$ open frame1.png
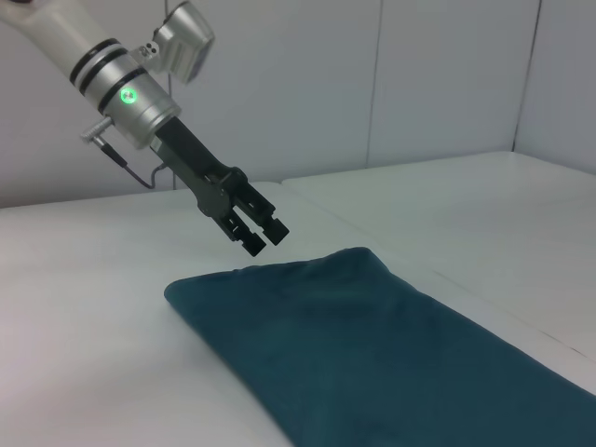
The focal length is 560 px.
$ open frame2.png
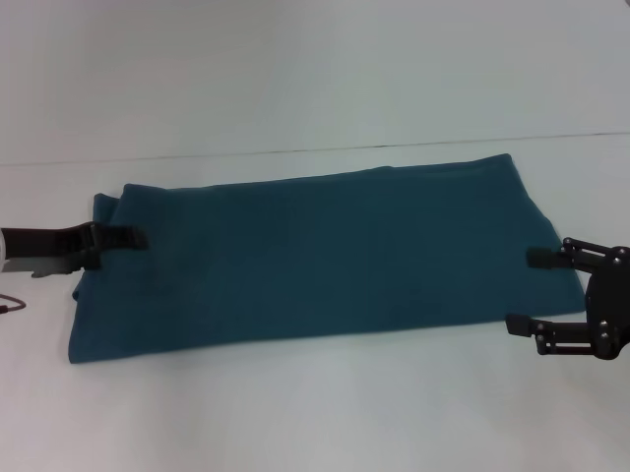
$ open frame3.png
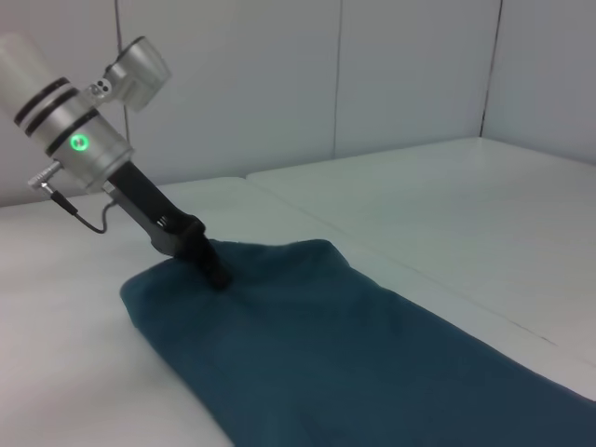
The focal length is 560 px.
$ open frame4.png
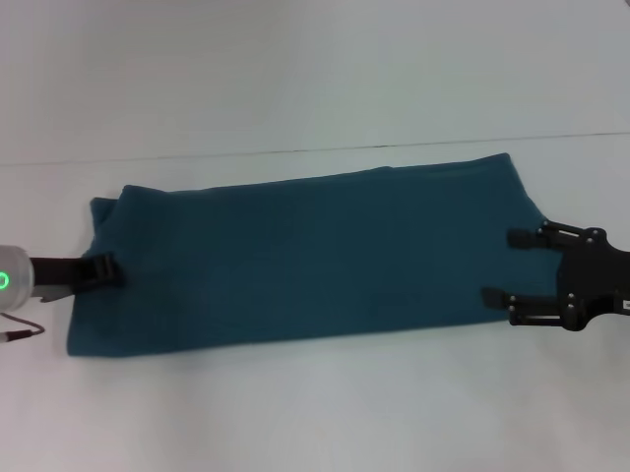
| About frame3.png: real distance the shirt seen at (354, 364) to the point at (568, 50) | 0.850m |
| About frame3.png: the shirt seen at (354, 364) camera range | 0.462m |
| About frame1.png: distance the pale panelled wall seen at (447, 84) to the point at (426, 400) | 0.843m |
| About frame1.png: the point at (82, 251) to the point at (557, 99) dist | 0.960m |
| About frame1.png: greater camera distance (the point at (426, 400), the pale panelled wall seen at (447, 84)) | the pale panelled wall seen at (447, 84) |
